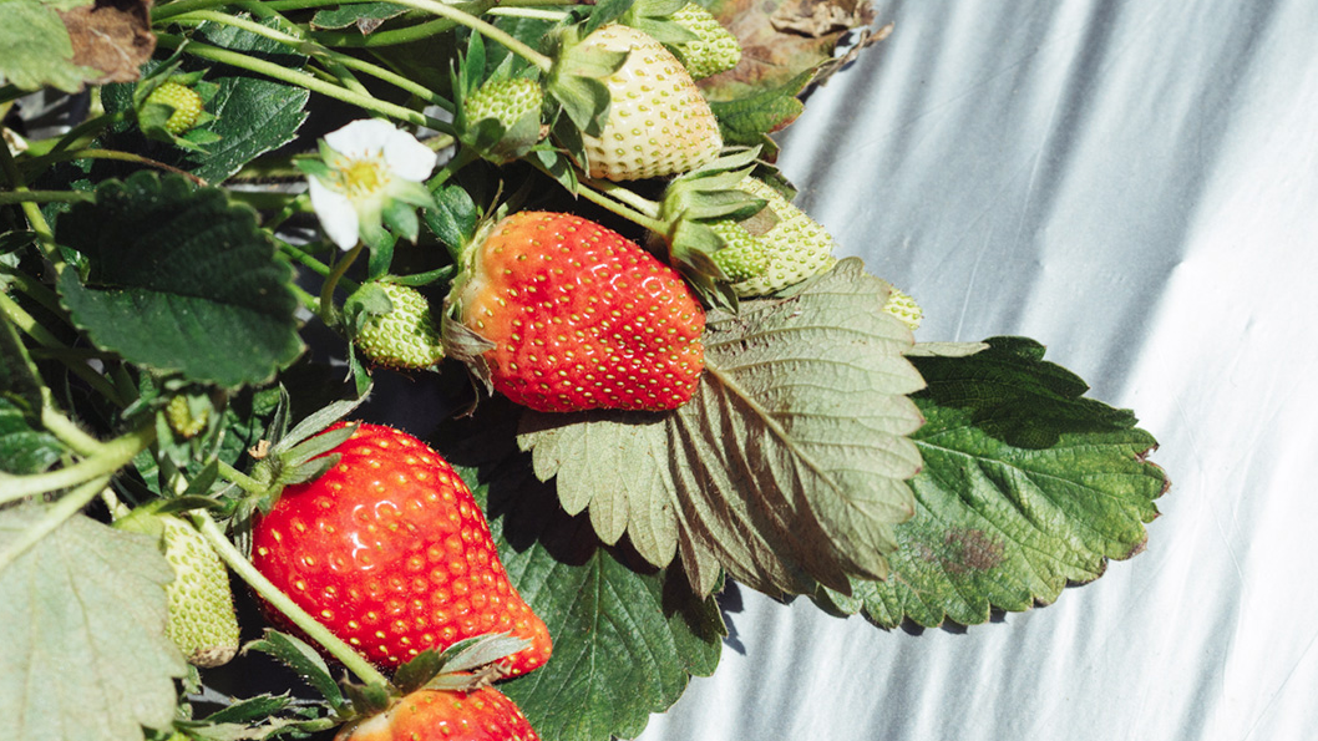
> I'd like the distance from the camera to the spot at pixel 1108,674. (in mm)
251
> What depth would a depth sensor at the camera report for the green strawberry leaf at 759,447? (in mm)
213
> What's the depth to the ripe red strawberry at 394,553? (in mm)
204
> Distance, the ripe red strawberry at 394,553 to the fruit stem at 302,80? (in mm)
72
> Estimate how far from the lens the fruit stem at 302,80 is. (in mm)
199
